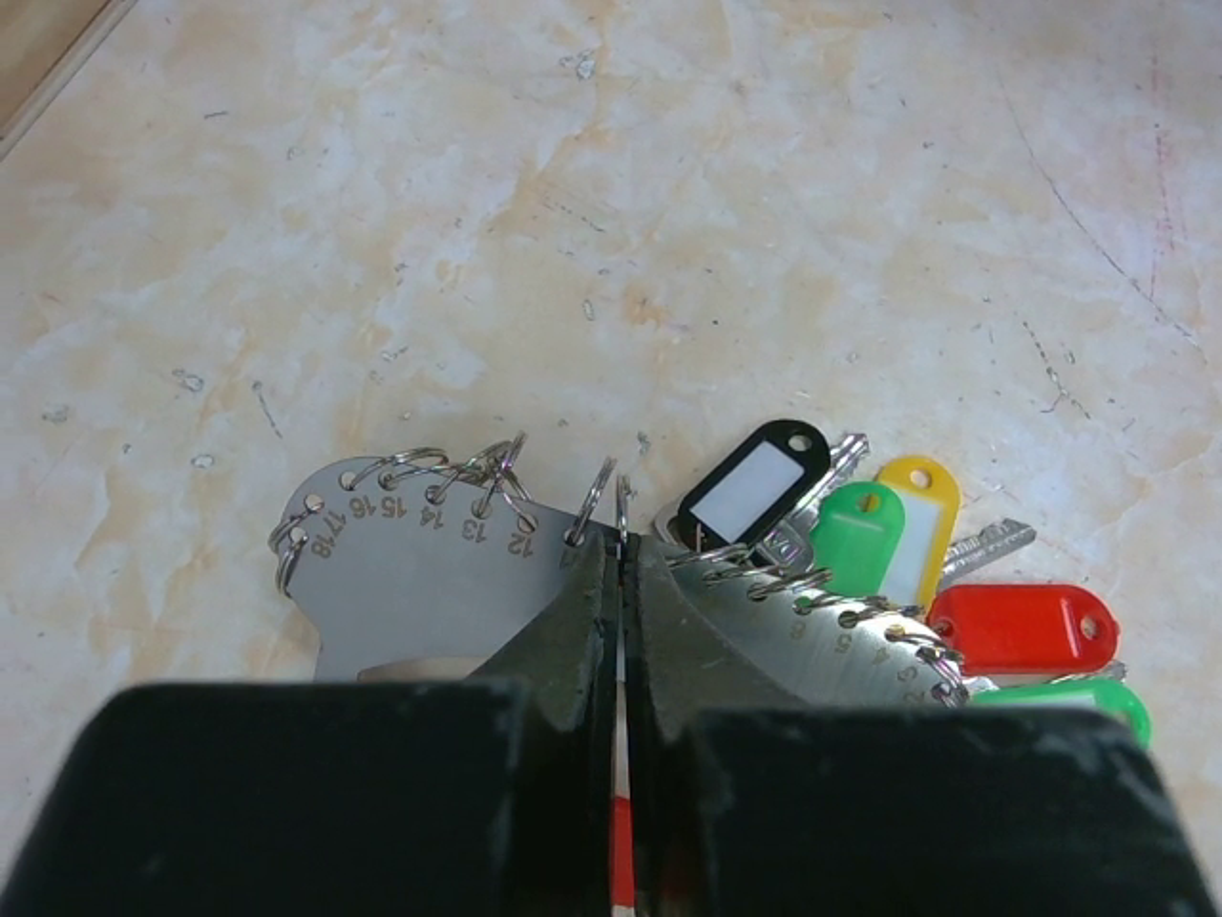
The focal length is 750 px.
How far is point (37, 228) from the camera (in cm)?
22.5
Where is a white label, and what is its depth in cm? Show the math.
Location: (760, 478)
Endpoints: (708, 529), (784, 454)
Span in the image = sqrt((784 - 708)**2 + (529 - 454)**2) = 107 px
Real span ~ 2.9 cm
Distance from the camera = focal length * real span / span in the image = 750 * 2.9 / 107 = 20.3 cm
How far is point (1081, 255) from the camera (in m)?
0.218
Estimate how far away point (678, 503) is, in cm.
19.9
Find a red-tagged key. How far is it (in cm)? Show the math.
Location: (1012, 629)
Endpoints: (1022, 585), (1022, 673)
Span in the image = 673 - 585 = 88 px
Real span ~ 2.2 cm
Distance from the camera = focal length * real span / span in the image = 750 * 2.2 / 88 = 18.8 cm
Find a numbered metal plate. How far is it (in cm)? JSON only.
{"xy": [405, 577], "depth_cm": 15.7}
